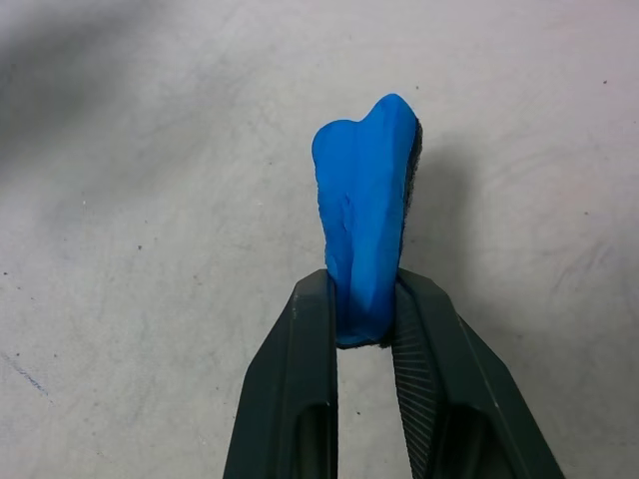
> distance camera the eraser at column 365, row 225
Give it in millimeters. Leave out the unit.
94
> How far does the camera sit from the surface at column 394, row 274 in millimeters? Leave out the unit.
89
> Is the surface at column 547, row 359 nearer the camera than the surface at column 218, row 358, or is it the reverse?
surface at column 547, row 359
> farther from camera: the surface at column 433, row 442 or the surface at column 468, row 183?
surface at column 468, row 183
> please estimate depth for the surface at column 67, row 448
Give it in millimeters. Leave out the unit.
132
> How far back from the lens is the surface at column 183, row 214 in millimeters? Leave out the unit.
156
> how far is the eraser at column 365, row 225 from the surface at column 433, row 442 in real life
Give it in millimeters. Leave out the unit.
48
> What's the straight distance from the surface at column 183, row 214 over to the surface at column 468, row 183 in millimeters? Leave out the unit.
108
